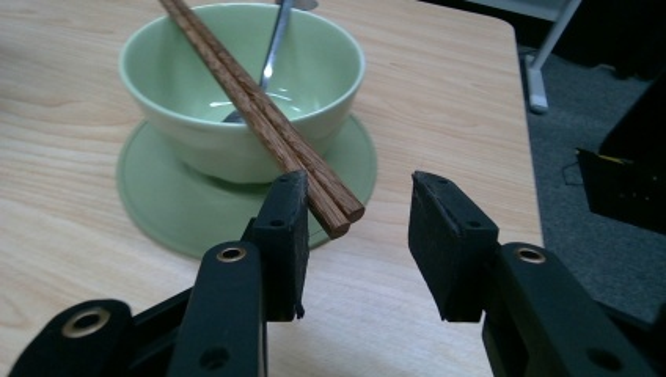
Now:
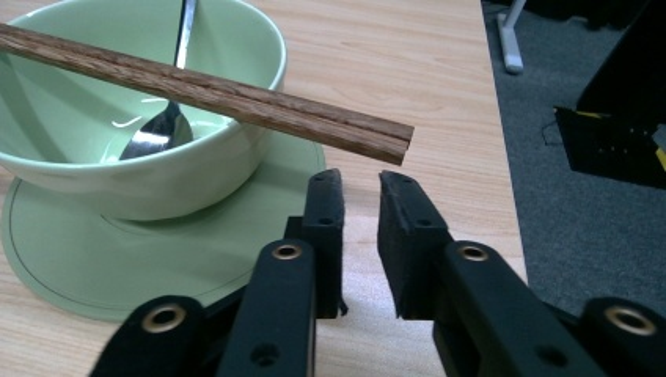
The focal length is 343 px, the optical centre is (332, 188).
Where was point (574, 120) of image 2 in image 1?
[596, 163]
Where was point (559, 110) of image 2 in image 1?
[582, 152]
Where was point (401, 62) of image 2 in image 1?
[442, 84]
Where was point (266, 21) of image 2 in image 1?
[347, 36]
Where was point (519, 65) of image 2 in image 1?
[544, 105]
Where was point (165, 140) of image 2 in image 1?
hidden
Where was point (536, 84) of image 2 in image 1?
[559, 125]
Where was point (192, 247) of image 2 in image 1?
hidden
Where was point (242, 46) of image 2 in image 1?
[321, 55]
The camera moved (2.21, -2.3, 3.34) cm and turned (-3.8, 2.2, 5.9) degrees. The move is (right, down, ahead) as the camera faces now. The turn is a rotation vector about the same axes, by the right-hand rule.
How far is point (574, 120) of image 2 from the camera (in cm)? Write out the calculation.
Match in image 1: (596, 163)
Lens distortion: small
Corrected for the turn = (596, 163) rotated by (3.8, -2.2, -5.9) degrees = (573, 115)
Disparity in y = 115 - 120 = -5 px, too small to triangulate
Depth ~ 120.9 cm
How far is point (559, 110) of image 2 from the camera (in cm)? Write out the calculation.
Match in image 1: (582, 152)
Lens distortion: small
Corrected for the turn = (582, 152) rotated by (3.8, -2.2, -5.9) degrees = (559, 106)
Disparity in y = 106 - 110 = -4 px, too small to triangulate
Depth ~ 124.3 cm
